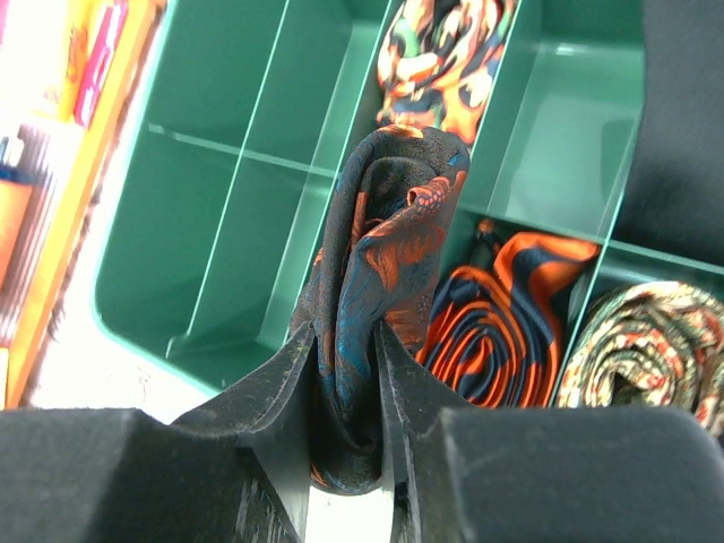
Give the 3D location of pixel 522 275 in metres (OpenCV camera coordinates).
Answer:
(0.062, 0.001, 0.175)

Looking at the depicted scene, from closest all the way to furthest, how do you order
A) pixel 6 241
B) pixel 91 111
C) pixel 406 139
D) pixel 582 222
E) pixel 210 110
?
pixel 406 139 < pixel 582 222 < pixel 210 110 < pixel 91 111 < pixel 6 241

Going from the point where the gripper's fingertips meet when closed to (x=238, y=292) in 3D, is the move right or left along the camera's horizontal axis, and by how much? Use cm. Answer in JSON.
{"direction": "left", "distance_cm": 6.9}

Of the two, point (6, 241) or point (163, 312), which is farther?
point (6, 241)

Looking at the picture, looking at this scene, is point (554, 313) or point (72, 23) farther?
point (72, 23)

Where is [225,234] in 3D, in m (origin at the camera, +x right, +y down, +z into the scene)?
(-0.074, -0.021, 0.237)

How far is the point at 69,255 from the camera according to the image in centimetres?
36.9

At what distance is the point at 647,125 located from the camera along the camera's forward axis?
141 mm

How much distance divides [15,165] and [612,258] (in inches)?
17.20

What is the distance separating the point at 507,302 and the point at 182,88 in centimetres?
21.0

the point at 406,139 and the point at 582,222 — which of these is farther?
the point at 582,222

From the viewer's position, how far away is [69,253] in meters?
0.369

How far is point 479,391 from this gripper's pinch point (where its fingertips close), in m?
0.078

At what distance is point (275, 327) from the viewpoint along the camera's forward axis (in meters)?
0.291

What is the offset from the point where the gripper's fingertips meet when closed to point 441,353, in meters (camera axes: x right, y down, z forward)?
(0.040, 0.016, 0.048)

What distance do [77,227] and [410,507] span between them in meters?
0.395

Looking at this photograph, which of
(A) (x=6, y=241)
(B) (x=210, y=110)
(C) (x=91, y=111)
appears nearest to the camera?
(B) (x=210, y=110)

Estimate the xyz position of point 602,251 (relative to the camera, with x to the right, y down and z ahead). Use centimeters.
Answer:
(8.6, -0.8, 16.0)

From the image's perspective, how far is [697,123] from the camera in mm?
145

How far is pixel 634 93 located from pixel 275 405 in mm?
229

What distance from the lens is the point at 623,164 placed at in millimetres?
214

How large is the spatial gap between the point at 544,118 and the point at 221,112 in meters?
0.185

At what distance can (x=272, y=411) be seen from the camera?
79 millimetres

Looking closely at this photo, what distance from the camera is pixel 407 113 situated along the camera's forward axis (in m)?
0.194

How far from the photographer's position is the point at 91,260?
373 mm

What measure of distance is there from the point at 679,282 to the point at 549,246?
0.150ft

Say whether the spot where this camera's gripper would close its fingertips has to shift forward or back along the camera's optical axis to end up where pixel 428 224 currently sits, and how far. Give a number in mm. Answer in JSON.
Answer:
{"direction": "back", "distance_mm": 19}
